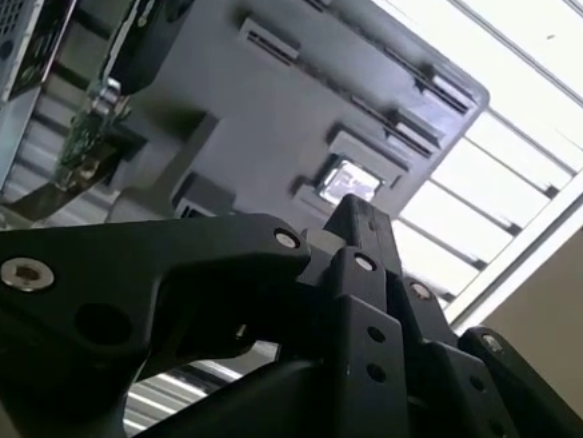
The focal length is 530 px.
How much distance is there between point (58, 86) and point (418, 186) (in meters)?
0.255

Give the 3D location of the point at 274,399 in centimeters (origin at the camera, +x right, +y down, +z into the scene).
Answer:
(-0.2, 2.7, 7.7)

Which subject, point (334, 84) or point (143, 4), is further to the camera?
point (334, 84)

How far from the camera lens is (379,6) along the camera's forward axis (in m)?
0.318

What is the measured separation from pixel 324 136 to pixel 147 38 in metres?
0.132

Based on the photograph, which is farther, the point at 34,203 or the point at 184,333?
the point at 34,203

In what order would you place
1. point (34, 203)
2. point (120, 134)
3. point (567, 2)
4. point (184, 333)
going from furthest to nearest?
point (120, 134) → point (567, 2) → point (34, 203) → point (184, 333)

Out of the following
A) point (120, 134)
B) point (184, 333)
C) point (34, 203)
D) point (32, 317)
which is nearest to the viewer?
point (32, 317)

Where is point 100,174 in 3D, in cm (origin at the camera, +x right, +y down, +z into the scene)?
(-11.7, -2.7, 34.0)

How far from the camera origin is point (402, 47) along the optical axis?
32.7 cm

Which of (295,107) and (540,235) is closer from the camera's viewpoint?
(295,107)

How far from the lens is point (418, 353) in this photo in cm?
9.9

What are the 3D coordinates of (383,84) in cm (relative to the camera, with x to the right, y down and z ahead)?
(6.0, -8.6, 33.9)

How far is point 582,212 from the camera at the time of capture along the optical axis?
37.7cm

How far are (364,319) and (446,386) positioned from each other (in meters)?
0.018

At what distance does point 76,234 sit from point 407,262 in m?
0.354

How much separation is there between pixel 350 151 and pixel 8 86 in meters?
0.204

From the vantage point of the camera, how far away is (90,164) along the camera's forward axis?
332 millimetres

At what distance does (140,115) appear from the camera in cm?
36.6

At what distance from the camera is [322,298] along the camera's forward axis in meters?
0.107

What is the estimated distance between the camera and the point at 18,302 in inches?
2.70

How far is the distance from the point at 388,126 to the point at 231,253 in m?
0.272

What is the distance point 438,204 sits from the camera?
0.387 meters
